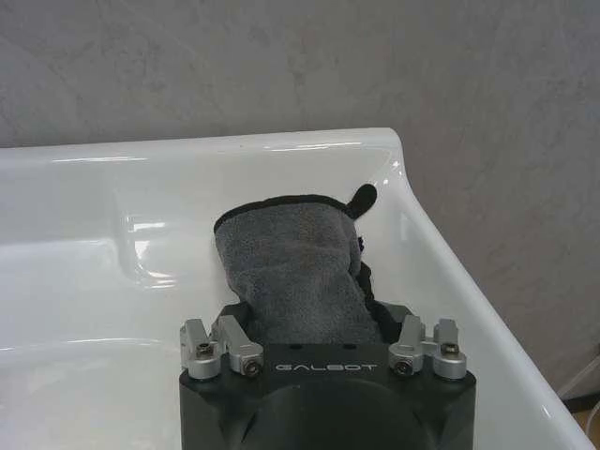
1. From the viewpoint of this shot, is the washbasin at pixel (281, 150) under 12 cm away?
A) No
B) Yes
A)
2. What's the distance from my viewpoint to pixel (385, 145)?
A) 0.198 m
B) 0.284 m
B)
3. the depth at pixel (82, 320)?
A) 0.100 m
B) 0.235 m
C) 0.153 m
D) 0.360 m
B)
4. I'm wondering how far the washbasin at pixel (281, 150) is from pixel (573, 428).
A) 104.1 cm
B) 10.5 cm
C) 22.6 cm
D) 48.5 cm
C)
